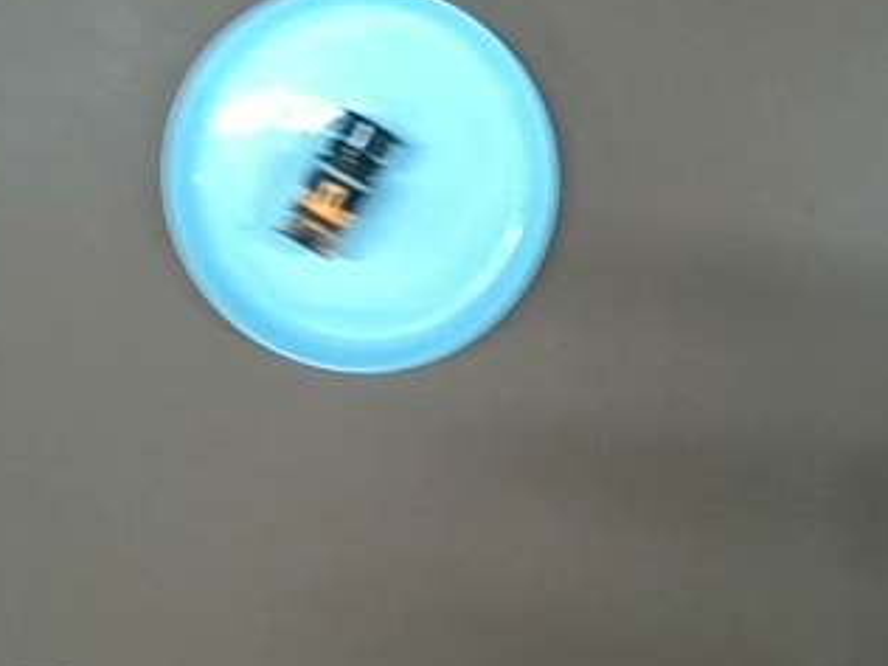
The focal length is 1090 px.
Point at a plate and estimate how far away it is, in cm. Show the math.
Pixel: (456, 254)
Endpoints: (161, 177), (560, 177)
Span in the image = 560 − 161 = 399 px
Physical span ≈ 19.1 cm
Depth = focal length × physical span ÷ span in the image = 1090 × 19.1 ÷ 399 = 52.2 cm
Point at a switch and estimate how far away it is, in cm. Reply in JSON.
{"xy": [333, 184], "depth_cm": 50.1}
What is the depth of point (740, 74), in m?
0.532
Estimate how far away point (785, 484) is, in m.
0.562
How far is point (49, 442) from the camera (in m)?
0.556
